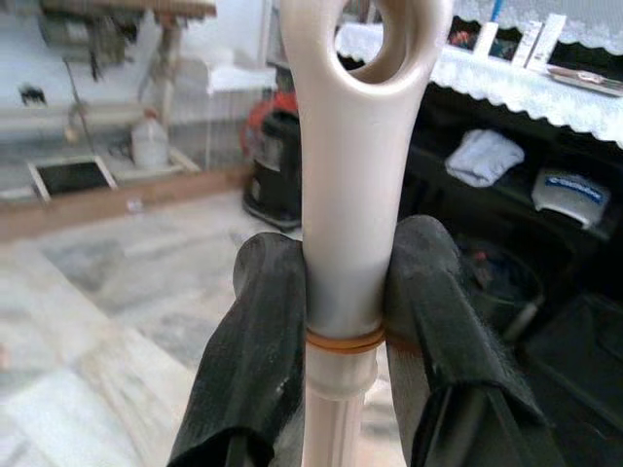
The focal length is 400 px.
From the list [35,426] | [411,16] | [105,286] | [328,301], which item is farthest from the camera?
[105,286]

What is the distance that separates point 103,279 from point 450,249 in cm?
128.5

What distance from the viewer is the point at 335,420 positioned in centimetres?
11.4

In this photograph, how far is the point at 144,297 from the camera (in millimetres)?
1154

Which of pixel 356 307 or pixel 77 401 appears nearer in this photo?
pixel 356 307

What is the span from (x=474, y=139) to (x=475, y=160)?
0.100m

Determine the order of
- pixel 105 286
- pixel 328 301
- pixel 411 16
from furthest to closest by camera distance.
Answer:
1. pixel 105 286
2. pixel 328 301
3. pixel 411 16

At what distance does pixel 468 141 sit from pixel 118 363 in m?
1.175

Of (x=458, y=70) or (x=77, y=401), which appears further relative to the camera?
(x=458, y=70)

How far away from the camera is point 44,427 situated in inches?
32.53

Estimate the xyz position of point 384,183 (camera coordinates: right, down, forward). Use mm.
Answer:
(13, -9, 77)

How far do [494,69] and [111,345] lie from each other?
4.313 ft

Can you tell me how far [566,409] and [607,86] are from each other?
32.50 inches

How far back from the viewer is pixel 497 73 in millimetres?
1180

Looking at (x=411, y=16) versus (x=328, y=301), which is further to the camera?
(x=328, y=301)

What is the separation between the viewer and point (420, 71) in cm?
6.8

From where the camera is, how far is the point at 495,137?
49.27 inches

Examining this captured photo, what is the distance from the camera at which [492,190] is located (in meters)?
1.182

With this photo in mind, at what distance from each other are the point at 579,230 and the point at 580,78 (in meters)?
0.406

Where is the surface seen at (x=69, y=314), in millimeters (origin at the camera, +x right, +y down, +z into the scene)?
(-658, 222, 1057)

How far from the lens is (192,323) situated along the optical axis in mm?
1107

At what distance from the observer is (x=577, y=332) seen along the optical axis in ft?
3.358

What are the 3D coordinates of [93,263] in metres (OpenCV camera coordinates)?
(-0.693, 0.099, 1.238)
